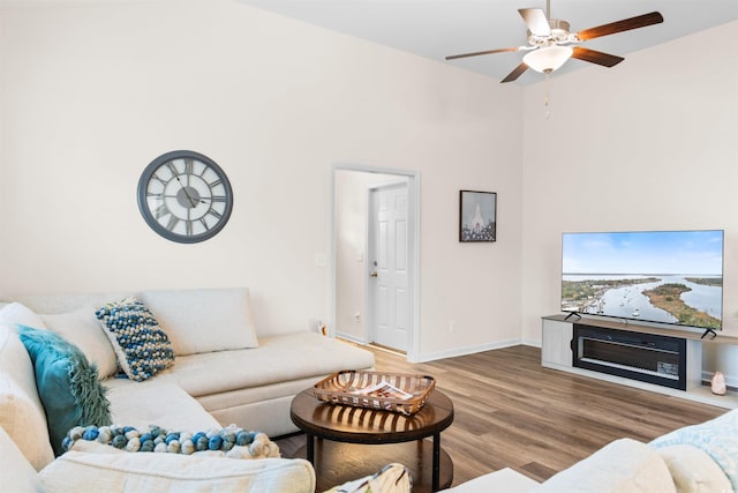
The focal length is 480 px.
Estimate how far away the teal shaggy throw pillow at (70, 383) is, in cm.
145.3
